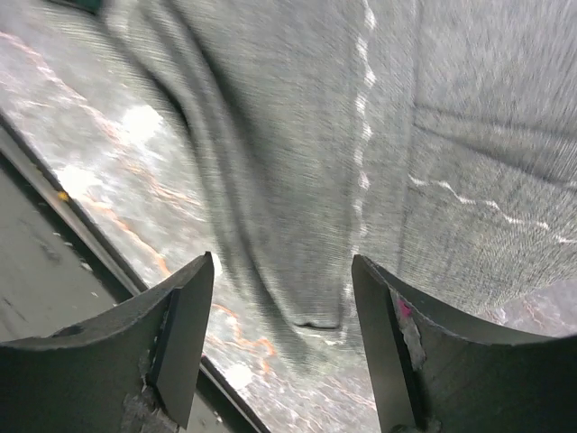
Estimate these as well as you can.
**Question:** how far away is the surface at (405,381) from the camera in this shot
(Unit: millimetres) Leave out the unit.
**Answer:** 87

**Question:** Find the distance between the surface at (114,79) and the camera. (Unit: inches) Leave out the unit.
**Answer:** 6.8

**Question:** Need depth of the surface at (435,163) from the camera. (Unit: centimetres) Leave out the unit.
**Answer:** 17.0

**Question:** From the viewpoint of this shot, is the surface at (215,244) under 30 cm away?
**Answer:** Yes

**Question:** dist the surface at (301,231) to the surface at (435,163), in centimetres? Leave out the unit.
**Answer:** 7.5

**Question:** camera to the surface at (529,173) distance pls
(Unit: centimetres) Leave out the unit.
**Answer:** 16.7

